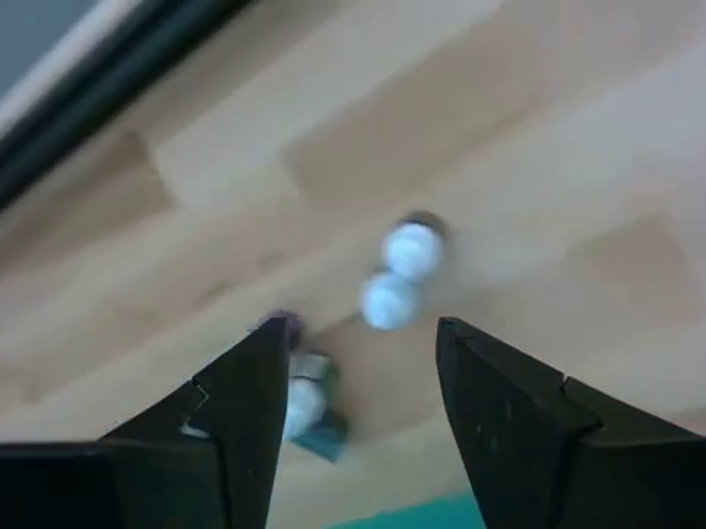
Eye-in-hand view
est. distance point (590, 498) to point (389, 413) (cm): 16
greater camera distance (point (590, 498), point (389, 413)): point (389, 413)
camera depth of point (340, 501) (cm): 23
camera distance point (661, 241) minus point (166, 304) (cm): -6
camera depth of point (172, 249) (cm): 22
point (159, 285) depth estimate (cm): 23
